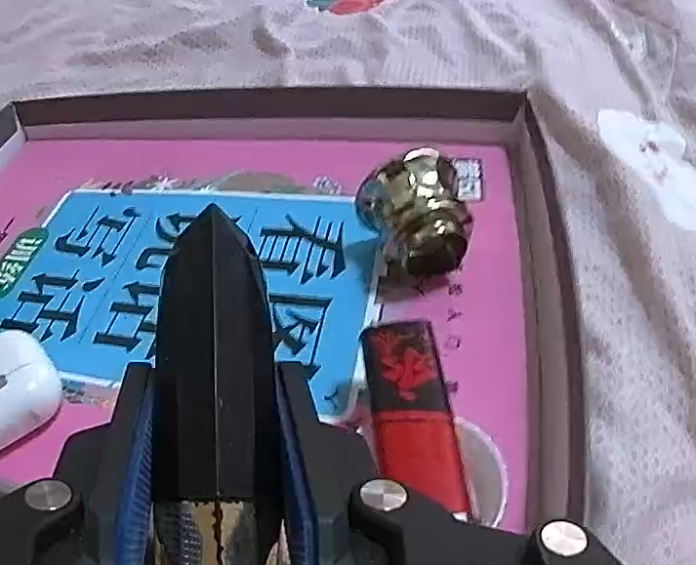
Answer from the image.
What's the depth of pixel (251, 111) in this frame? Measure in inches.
Approximately 11.9 inches.

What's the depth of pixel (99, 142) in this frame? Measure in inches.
Approximately 12.7 inches.

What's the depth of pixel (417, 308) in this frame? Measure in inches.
Approximately 8.9 inches.

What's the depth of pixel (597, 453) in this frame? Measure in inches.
Approximately 6.9 inches.

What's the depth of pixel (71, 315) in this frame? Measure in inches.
Approximately 9.0 inches.

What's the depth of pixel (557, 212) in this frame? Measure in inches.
Approximately 8.5 inches.

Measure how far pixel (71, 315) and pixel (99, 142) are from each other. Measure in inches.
Estimated: 5.4 inches.

